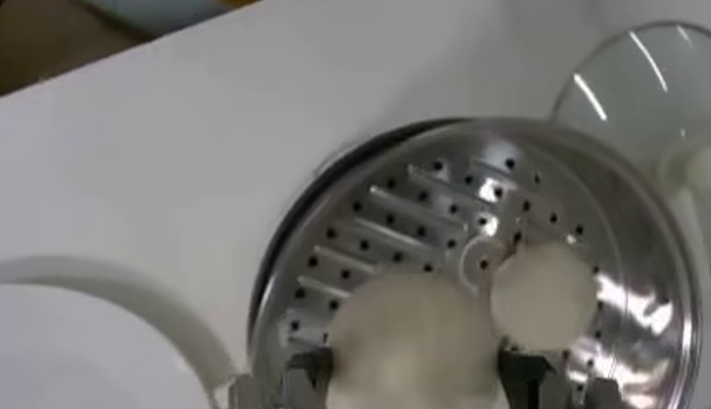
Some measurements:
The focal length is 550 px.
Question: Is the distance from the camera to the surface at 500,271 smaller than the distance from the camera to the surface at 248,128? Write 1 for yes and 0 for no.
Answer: 1

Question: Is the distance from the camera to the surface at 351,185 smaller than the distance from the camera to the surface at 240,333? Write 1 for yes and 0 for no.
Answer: 1

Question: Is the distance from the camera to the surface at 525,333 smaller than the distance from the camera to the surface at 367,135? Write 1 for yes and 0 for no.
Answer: 1

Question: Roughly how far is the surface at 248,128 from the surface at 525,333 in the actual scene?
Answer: Roughly 0.293 m.

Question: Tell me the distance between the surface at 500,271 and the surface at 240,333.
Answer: Roughly 0.257 m.

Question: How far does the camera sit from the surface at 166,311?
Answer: Roughly 0.498 m.

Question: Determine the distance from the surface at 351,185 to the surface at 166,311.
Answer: Roughly 0.248 m.

